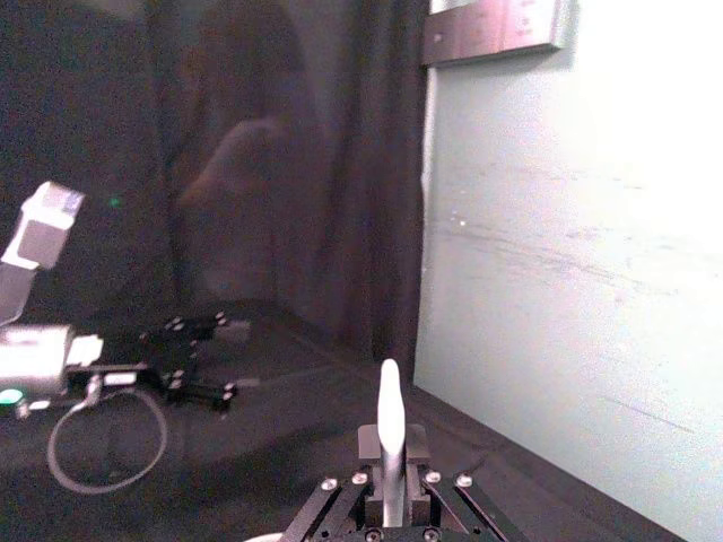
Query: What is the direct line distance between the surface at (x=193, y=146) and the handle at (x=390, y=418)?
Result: 29.2 in
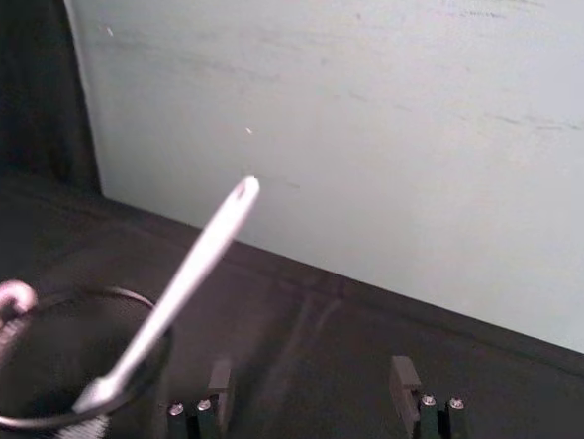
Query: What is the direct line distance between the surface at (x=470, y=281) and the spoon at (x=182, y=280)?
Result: 25.4 in
